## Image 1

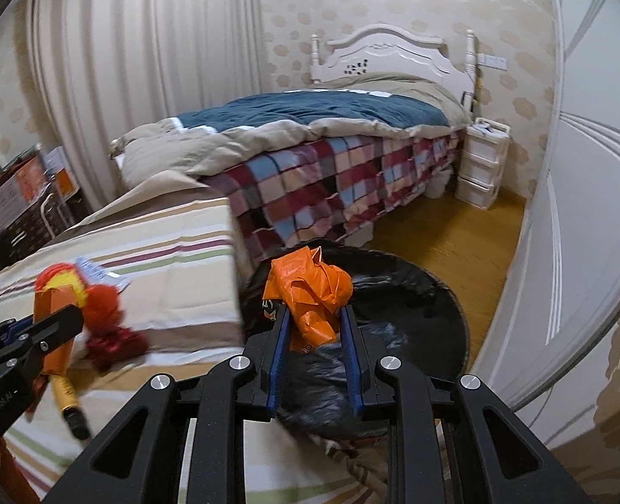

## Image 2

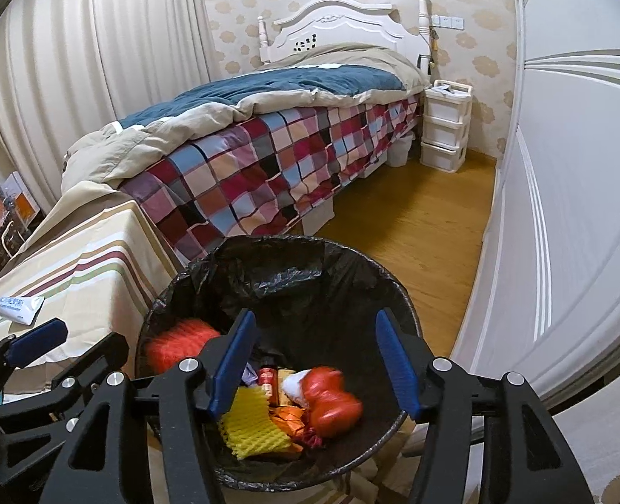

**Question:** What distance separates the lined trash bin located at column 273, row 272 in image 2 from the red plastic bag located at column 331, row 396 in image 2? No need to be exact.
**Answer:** ~16 centimetres

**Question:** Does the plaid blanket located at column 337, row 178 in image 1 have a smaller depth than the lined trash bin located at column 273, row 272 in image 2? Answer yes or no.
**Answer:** no

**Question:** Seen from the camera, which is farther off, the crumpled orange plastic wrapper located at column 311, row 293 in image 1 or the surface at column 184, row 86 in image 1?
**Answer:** the surface at column 184, row 86 in image 1

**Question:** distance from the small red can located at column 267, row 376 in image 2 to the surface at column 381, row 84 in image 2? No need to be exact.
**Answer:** ~115 centimetres

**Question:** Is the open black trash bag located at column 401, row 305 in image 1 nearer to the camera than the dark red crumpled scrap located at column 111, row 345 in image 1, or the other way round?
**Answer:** the dark red crumpled scrap

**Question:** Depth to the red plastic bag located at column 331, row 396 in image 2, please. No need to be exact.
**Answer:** ~22 centimetres

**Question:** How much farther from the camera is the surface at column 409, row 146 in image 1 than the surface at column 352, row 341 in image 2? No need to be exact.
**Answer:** 74 centimetres

